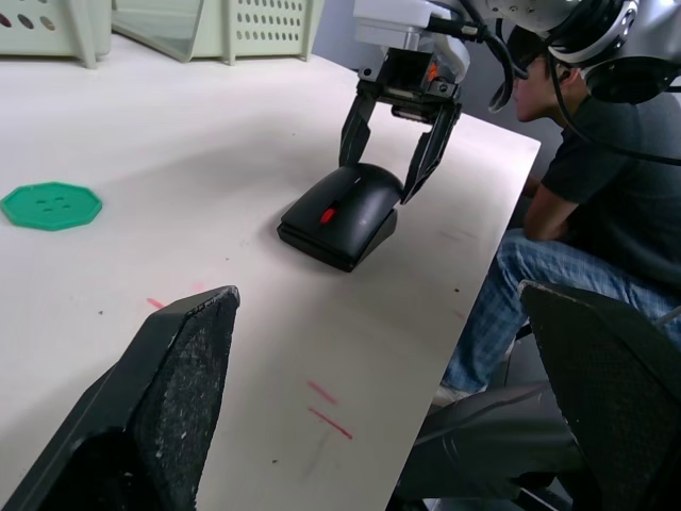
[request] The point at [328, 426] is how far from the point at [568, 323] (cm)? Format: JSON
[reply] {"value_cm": 11.1}
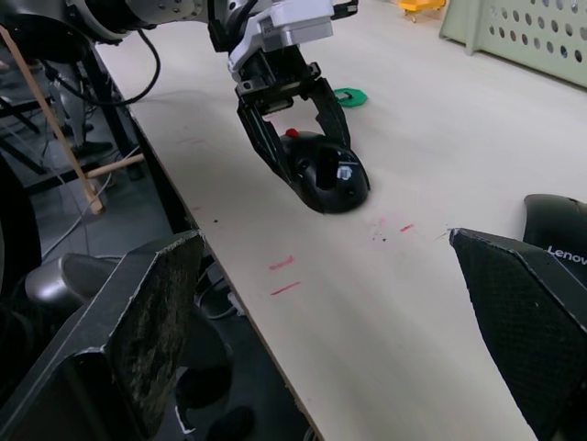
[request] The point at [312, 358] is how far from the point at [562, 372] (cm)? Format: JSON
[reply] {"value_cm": 15.3}
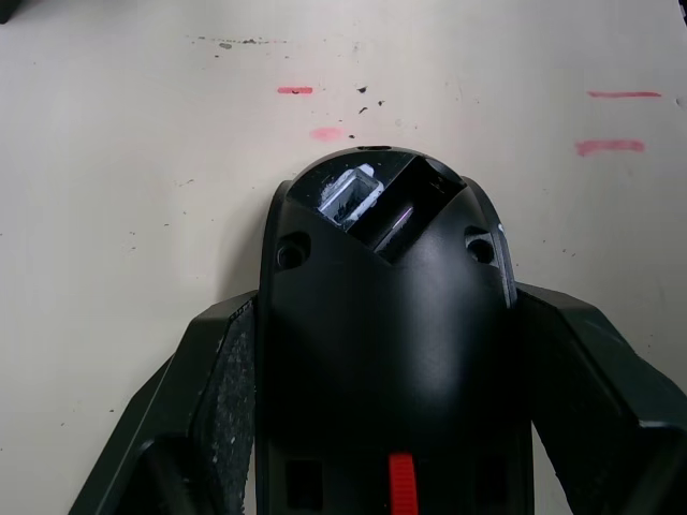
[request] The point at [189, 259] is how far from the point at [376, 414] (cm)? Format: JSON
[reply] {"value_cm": 6.5}
